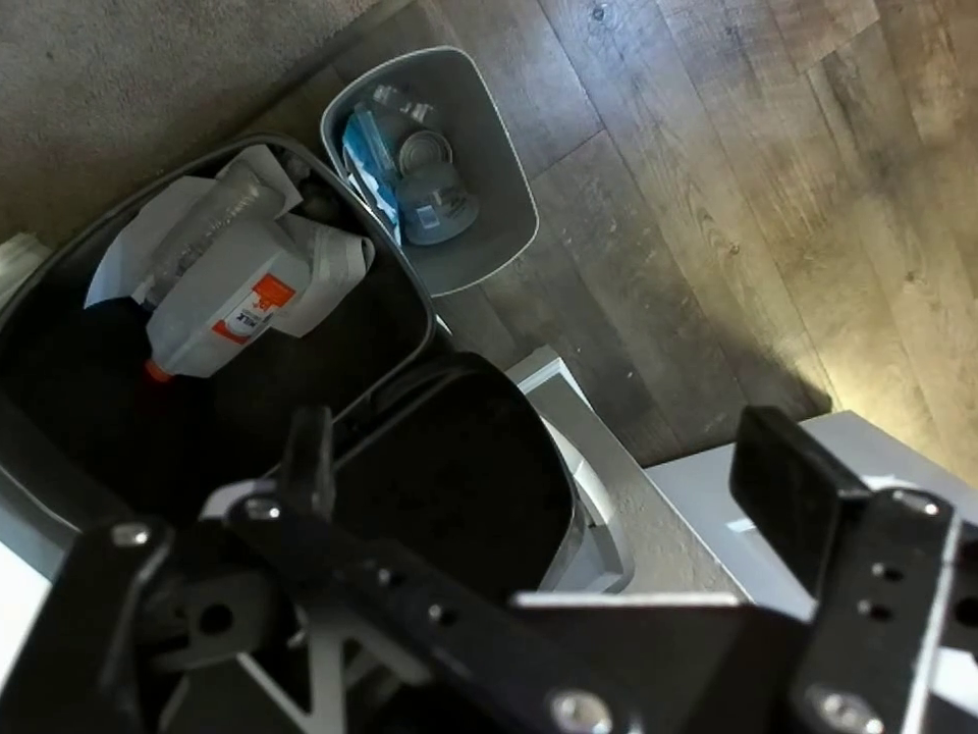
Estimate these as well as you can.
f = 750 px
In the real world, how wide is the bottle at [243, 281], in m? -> My estimate is 0.119 metres.
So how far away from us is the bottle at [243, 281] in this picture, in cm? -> It's roughly 92.6 centimetres from the lens.
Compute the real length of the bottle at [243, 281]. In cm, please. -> I'd say 26.2 centimetres.
